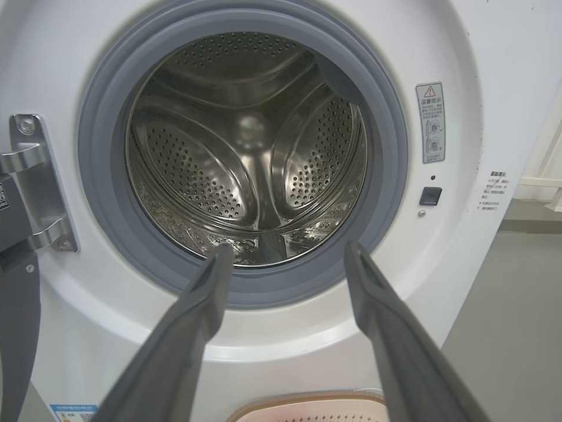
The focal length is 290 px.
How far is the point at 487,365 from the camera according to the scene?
66.9 cm

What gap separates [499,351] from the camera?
70.6 cm

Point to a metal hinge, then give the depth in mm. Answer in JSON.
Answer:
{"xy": [38, 181], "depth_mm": 274}

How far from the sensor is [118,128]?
28.0cm

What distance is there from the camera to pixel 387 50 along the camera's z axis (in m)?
0.267

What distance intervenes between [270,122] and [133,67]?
39.9cm

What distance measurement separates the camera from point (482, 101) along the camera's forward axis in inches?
10.89

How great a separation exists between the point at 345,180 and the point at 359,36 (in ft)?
1.400

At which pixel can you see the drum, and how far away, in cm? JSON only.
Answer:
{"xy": [246, 147], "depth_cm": 66.3}

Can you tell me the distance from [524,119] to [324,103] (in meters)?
0.370

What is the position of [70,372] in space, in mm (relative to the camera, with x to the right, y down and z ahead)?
(-289, 222, 377)

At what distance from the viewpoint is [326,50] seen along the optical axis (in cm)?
25.9

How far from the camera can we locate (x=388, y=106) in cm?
28.7

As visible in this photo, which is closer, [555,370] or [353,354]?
[353,354]

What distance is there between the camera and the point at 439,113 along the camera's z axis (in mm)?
295

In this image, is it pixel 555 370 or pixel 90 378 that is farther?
pixel 555 370

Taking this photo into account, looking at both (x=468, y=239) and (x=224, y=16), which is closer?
(x=224, y=16)

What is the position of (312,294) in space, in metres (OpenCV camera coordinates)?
(0.044, 0.114, 0.381)

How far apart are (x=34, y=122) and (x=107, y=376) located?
1.108ft
